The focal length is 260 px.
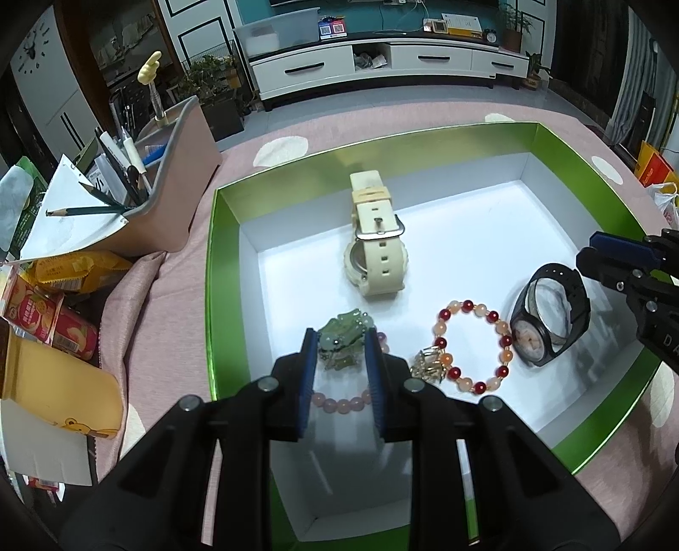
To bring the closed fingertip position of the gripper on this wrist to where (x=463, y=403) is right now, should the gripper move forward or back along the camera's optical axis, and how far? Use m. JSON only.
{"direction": "back", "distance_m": 0.057}

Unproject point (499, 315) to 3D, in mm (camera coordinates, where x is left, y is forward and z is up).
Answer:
(-109, 150, -31)

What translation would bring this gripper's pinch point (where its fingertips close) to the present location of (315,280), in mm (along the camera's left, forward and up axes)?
(17, 55, 27)

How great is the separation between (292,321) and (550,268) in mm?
185

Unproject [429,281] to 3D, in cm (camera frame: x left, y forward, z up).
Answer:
(-6.2, 17.3, -0.8)

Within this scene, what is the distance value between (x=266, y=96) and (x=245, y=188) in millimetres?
1578

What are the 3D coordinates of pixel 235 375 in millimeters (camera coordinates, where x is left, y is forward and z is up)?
(46, 102, -47)

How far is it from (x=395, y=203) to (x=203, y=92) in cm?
172.7

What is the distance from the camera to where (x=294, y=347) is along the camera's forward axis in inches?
6.33

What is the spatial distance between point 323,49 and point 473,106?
4.334 feet

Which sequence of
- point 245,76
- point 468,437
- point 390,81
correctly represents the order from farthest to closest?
point 390,81
point 245,76
point 468,437

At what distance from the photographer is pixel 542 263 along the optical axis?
6.45 inches

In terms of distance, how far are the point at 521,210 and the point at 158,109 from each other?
371 mm

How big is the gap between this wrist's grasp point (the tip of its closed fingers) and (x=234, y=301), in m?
0.058

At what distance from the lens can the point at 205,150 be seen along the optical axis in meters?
0.268

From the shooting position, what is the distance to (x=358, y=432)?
0.127 meters

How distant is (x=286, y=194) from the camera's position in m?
0.166

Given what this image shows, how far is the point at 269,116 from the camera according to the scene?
136.7 cm

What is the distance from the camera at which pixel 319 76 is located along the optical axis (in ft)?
4.104

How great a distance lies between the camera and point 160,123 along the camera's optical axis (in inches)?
8.06

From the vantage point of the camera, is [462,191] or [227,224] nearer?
[227,224]

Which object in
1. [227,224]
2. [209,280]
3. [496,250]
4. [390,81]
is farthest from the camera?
[390,81]

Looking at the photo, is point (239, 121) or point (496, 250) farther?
point (239, 121)

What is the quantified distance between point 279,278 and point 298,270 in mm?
16

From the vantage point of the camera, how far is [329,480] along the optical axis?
11.3 centimetres

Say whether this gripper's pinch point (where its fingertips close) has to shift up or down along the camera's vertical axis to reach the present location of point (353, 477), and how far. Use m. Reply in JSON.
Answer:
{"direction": "down", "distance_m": 0.083}

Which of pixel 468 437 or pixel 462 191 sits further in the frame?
pixel 462 191
